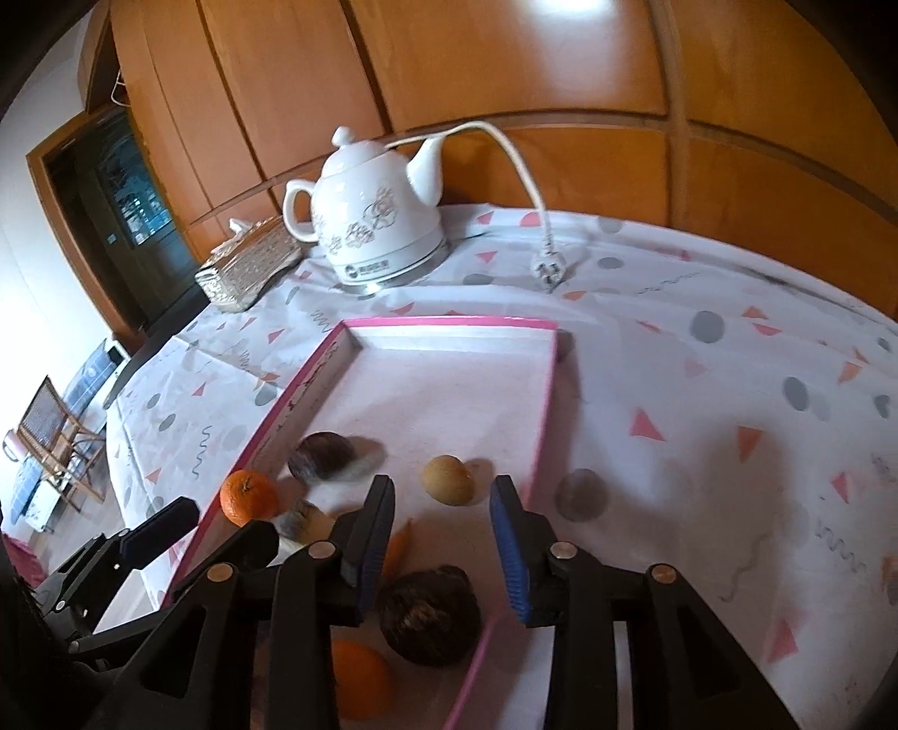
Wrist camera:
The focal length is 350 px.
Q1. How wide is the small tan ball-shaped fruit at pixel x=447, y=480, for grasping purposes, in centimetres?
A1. The small tan ball-shaped fruit at pixel x=447, y=480 measures 3.0 centimetres across.

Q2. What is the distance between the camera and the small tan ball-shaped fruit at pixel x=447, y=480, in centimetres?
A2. Measured from the camera, the small tan ball-shaped fruit at pixel x=447, y=480 is 17.4 centimetres away.

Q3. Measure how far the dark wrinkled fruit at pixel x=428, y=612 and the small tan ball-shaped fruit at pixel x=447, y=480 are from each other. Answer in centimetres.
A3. As the crow flies, the dark wrinkled fruit at pixel x=428, y=612 to the small tan ball-shaped fruit at pixel x=447, y=480 is 7.1 centimetres.

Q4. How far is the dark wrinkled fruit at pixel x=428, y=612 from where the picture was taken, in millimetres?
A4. Along the camera's viewing axis, the dark wrinkled fruit at pixel x=428, y=612 is 119 millimetres out.

